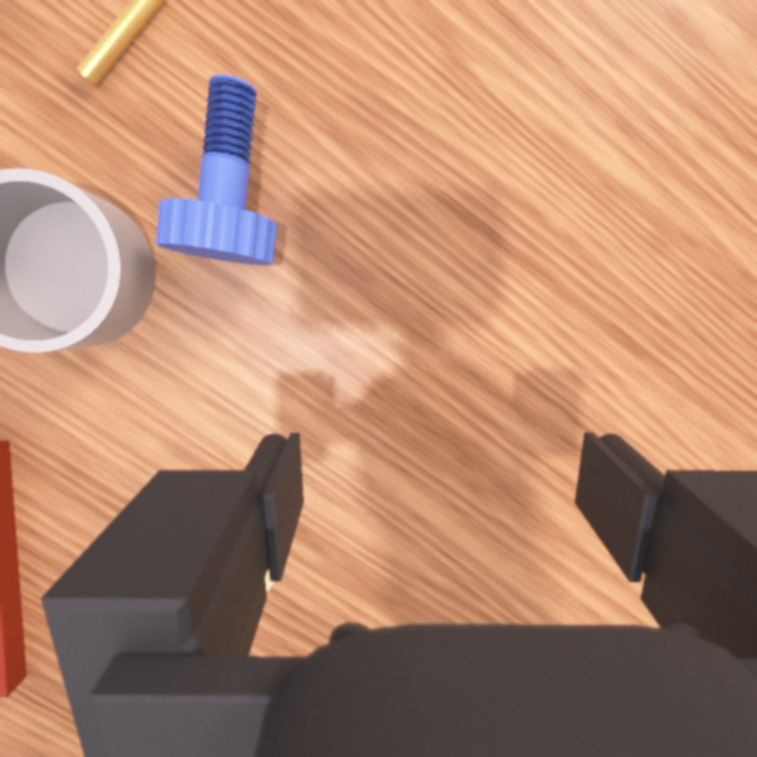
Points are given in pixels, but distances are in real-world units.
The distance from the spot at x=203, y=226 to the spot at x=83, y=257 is 6.6cm.
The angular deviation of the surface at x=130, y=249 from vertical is 0°.
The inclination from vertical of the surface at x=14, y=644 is 0°.
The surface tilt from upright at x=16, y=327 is 0°.
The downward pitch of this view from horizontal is 82°.
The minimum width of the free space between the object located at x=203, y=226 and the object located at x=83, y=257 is 1.0cm.
